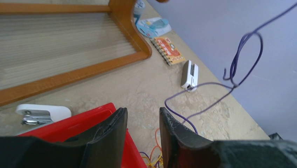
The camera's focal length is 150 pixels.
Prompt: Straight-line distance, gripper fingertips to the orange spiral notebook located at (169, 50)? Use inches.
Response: Distance is 13.8 inches.

